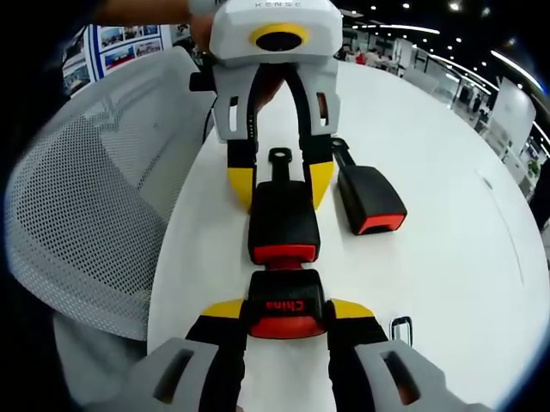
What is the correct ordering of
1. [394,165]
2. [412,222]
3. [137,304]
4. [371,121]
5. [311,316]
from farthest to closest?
[371,121] > [394,165] > [412,222] > [137,304] > [311,316]

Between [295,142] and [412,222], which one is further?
[295,142]

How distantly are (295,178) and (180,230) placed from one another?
5.36 inches

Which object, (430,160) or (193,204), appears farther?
(430,160)

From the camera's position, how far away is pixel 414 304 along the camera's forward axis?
0.375 feet

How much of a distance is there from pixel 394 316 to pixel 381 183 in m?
0.12

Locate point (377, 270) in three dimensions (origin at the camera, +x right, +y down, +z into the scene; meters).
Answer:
(0.085, 0.051, 0.138)

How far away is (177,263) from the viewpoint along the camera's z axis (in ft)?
0.48

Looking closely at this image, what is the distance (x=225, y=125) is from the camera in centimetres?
12.3

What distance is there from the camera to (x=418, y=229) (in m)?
0.16

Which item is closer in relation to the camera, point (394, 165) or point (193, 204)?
point (193, 204)

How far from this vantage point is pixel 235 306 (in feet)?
0.29

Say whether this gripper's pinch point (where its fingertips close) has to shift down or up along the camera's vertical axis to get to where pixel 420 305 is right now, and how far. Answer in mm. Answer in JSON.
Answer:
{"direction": "down", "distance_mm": 24}

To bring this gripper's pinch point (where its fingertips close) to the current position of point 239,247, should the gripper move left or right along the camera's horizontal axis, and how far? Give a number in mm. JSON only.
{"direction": "left", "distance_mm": 41}

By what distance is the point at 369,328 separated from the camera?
0.06m

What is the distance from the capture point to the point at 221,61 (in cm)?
8.8

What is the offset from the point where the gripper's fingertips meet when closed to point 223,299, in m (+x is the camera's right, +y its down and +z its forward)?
(-0.049, 0.008, 0.002)

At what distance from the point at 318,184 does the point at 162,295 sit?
6.83 inches

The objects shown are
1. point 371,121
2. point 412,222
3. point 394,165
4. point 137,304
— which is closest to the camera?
point 137,304

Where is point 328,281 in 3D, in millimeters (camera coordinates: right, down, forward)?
(39, 56, 136)

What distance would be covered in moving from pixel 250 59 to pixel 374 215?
0.497ft

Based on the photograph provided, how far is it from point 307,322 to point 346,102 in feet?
1.51

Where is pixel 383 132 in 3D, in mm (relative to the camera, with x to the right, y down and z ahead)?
(195, -152, 282)

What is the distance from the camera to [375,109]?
0.36 metres

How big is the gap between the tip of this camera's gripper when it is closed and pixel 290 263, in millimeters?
25

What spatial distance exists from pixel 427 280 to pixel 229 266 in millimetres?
189

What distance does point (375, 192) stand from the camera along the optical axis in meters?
0.15
